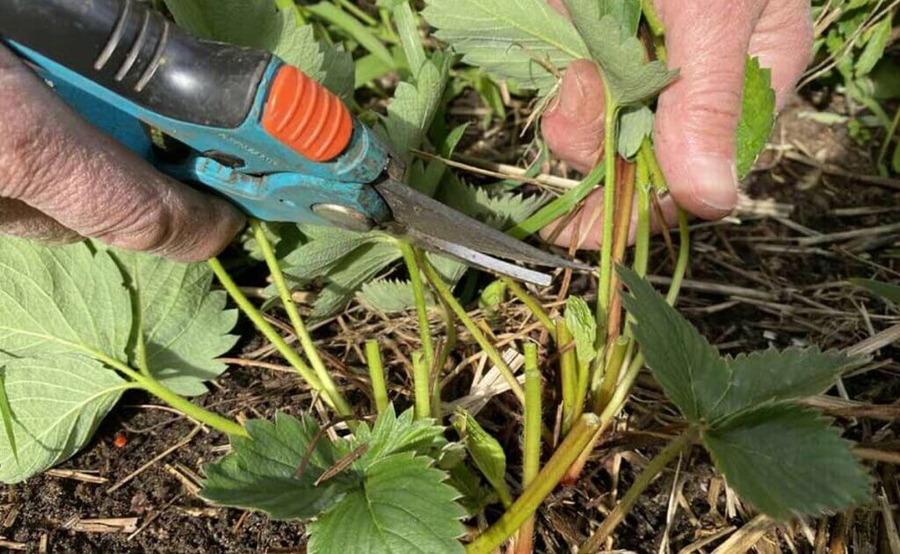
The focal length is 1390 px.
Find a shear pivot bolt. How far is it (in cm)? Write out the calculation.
Pixel: (344, 217)
Endpoints: (312, 207), (373, 226)
Size in the image = sqrt((373 - 312)^2 + (226 - 207)^2) = 64 px
Actual size ≈ 1.6 cm
Distance = focal length * actual size / size in the image = 1390 * 1.6 / 64 = 34.8 cm
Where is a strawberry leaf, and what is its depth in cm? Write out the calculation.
Pixel: (787, 462)
Endpoints: (704, 432), (867, 491)
Size in the image = sqrt((867 - 704)^2 + (491 - 432)^2) = 173 px
Actual size ≈ 3.9 cm
Distance = focal length * actual size / size in the image = 1390 * 3.9 / 173 = 31.3 cm
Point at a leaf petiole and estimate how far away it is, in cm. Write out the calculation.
Pixel: (298, 322)
Endpoints: (251, 221), (343, 415)
Size in the image = sqrt((343 - 251)^2 + (415 - 221)^2) = 215 px
Actual size ≈ 5.8 cm
Distance = focal length * actual size / size in the image = 1390 * 5.8 / 215 = 37.5 cm
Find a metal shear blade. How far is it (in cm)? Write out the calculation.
Pixel: (462, 236)
Endpoints: (374, 187), (589, 268)
Size in the image = sqrt((589 - 374)^2 + (268 - 187)^2) = 230 px
Actual size ≈ 6.0 cm
Distance = focal length * actual size / size in the image = 1390 * 6.0 / 230 = 36.3 cm
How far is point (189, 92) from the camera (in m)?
0.324
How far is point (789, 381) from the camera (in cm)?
32.3
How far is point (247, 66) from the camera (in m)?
0.322
